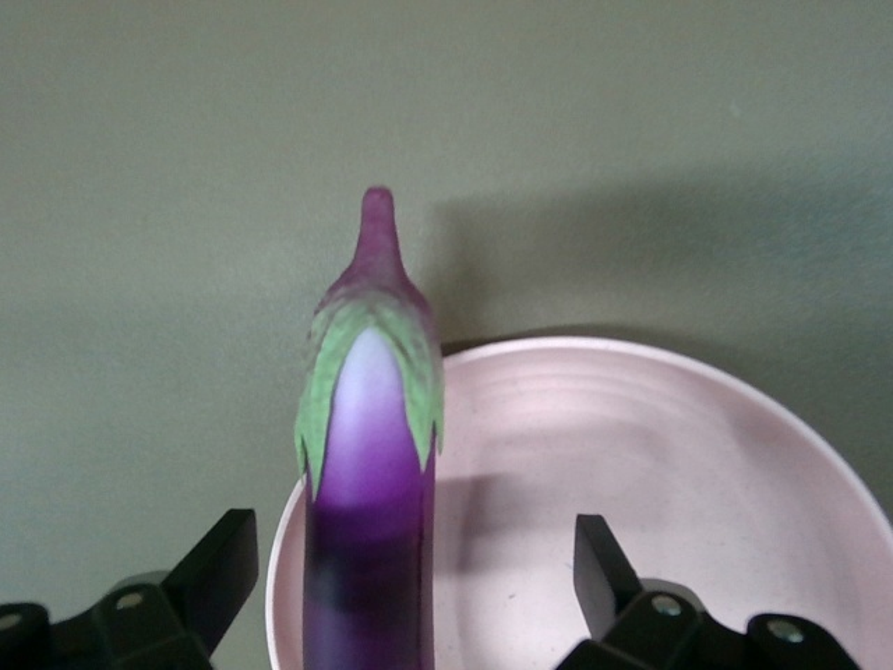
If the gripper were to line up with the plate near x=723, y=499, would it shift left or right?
Should be right.
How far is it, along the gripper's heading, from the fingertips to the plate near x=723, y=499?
Approximately 0.8 cm.
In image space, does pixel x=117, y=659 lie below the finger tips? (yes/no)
Yes.
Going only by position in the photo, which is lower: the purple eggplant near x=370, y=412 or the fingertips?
The fingertips are lower in the photo.
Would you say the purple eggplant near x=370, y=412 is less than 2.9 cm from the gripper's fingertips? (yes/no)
No
